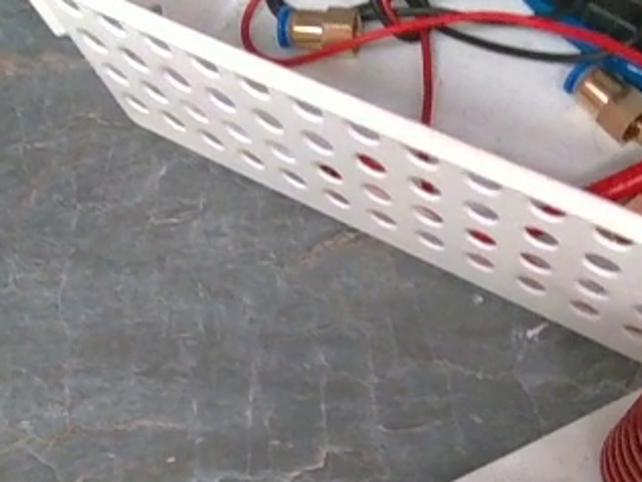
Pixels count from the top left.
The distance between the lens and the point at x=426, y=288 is 0.23 m.
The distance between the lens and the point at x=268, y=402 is 0.23 m.
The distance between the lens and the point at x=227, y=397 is 0.23 m.
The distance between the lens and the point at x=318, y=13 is 0.27 m.
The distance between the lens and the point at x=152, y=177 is 0.27 m.
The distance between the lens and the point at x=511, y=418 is 0.21 m.
